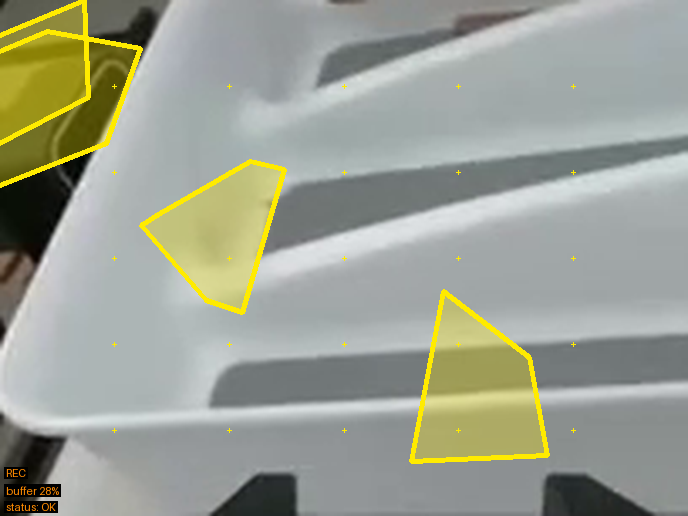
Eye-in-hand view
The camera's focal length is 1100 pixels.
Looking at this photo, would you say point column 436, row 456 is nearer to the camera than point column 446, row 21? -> yep
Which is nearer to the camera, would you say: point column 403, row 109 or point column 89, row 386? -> point column 89, row 386
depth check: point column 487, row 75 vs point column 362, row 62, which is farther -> point column 362, row 62
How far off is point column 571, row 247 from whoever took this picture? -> 21.4 cm
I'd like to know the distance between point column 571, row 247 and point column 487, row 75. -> 6.3 cm
